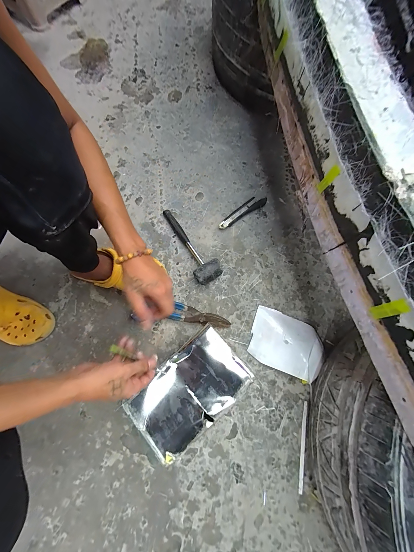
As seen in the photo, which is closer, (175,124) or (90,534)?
(90,534)

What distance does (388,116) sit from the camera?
366mm

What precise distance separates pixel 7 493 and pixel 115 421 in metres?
0.23

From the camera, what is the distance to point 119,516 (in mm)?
465

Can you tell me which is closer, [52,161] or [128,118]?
[52,161]

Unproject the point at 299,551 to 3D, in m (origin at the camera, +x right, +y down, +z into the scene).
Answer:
(0.198, 0.587, 0.459)

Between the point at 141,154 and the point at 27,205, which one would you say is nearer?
the point at 27,205

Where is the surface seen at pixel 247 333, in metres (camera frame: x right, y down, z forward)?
(0.107, 0.152, 0.569)

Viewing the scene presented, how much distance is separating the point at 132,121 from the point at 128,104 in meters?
0.07

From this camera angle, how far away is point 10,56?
16.8 cm

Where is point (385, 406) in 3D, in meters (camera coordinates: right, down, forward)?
(0.274, 0.200, 0.330)

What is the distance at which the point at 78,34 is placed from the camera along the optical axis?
853 millimetres

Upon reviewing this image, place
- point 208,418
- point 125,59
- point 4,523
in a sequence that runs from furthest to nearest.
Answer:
point 125,59
point 208,418
point 4,523

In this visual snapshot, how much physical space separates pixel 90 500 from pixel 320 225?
757 millimetres

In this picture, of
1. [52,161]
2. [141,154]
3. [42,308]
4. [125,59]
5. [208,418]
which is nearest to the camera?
[52,161]

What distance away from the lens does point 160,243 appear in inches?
24.69

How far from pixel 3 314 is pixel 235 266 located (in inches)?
22.41

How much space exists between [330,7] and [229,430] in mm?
917

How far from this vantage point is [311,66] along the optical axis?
410 mm

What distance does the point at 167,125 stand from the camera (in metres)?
0.75

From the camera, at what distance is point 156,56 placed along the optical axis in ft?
2.71

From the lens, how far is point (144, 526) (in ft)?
1.51

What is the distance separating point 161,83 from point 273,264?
785mm
